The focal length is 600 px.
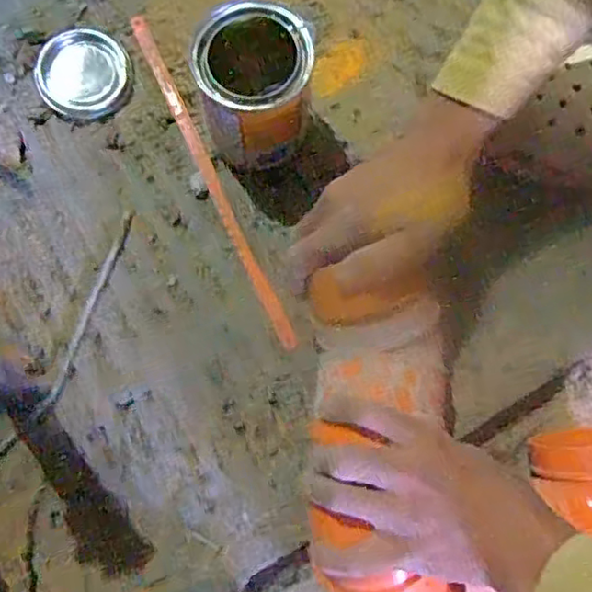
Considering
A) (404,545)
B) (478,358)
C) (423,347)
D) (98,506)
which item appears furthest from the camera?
(478,358)

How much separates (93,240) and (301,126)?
0.650 ft

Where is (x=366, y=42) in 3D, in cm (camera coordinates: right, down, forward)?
(6.0, -21.9, 52.9)

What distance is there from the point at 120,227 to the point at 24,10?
0.21 meters

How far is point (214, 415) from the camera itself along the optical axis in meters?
0.46

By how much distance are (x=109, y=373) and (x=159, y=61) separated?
0.877ft

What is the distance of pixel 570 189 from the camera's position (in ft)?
1.61

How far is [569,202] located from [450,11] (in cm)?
19.3

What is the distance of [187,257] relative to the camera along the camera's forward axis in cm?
48.4

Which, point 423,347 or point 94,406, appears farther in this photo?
point 94,406

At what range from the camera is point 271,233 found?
1.610 ft

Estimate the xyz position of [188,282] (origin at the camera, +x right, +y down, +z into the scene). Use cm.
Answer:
(-8.7, -1.1, 48.1)

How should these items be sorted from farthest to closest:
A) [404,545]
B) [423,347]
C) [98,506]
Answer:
[98,506] → [423,347] → [404,545]

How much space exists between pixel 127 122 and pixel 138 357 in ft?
0.65

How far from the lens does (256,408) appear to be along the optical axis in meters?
0.47

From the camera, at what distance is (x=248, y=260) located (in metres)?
0.48

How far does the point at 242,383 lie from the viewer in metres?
0.47

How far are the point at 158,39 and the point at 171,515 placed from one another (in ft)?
1.29

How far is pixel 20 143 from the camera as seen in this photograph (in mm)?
482

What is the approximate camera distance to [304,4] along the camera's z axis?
1.752ft

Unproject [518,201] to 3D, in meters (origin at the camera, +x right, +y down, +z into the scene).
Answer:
(0.177, -0.075, 0.494)

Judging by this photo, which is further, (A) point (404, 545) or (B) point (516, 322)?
(B) point (516, 322)
